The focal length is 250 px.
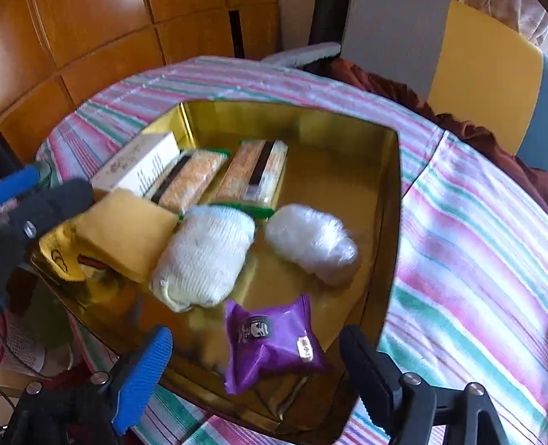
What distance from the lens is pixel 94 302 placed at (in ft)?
0.588

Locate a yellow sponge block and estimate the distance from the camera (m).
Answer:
(129, 231), 0.163 m

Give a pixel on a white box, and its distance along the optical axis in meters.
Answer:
(137,167), 0.210 meters

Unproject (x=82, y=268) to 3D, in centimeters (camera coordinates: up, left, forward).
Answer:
(-3.4, 16.3, 16.8)

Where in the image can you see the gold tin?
(392, 200)

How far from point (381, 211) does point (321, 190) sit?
0.063 meters

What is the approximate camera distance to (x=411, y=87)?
71.9 centimetres

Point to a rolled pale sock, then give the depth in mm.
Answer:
(203, 263), 146 mm

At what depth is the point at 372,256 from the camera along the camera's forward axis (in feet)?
0.653

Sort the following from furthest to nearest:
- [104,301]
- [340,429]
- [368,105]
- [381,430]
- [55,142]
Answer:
[55,142] > [368,105] > [104,301] > [381,430] > [340,429]

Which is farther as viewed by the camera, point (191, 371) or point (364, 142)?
point (364, 142)

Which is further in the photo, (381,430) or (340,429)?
(381,430)

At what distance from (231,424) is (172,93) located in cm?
57.6

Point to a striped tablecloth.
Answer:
[486, 249]

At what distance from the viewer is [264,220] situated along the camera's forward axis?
0.226m

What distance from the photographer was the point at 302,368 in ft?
0.410

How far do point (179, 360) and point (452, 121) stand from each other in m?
0.541

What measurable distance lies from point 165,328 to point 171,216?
0.352 feet

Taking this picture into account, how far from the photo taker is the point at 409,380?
0.063 meters

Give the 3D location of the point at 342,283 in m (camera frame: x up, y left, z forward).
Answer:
(-0.044, -0.052, 0.179)

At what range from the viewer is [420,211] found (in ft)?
0.768

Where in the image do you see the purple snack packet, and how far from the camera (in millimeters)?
(275,345), 122 millimeters

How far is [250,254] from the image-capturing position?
20.5 cm
